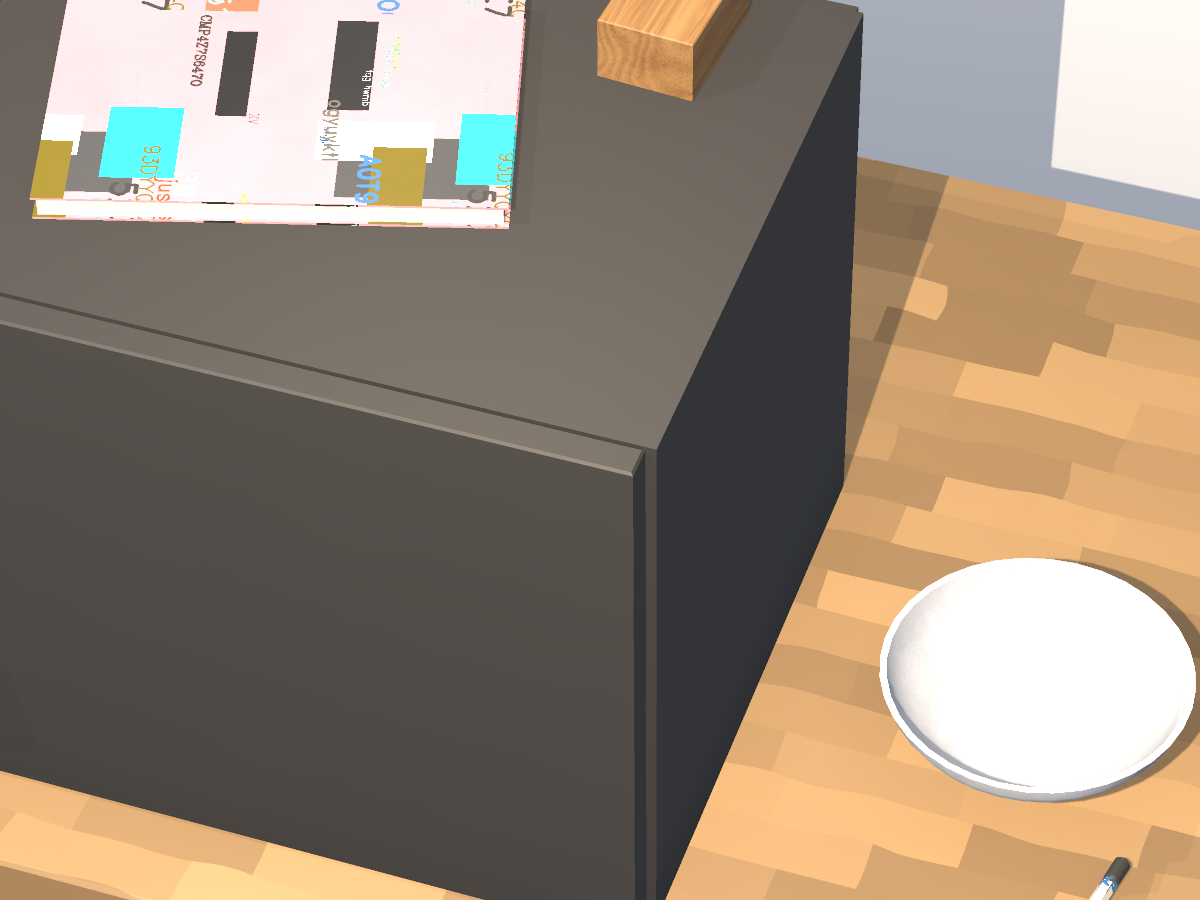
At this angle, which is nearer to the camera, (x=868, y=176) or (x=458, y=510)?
(x=458, y=510)

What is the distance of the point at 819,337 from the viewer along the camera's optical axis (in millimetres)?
1919

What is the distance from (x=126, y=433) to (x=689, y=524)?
0.718 feet

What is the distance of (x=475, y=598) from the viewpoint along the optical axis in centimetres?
174.8

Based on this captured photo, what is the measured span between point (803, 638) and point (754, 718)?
0.051 m

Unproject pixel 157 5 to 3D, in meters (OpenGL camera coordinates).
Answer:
(-0.178, 0.179, -1.843)

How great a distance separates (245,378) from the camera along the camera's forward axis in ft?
5.601

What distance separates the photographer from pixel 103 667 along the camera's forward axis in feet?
6.090

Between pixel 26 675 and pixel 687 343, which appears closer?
pixel 687 343

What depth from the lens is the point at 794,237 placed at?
5.986ft

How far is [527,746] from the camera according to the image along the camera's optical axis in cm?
180.0

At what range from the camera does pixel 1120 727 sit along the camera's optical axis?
6.362 ft

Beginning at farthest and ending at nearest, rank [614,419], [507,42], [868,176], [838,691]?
[868,176] > [838,691] > [507,42] > [614,419]

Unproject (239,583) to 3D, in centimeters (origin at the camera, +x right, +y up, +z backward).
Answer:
(-14.1, -5.2, -179.0)

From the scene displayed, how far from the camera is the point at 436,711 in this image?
1.804 metres

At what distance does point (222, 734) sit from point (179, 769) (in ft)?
0.120

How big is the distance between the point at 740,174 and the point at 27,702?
375mm
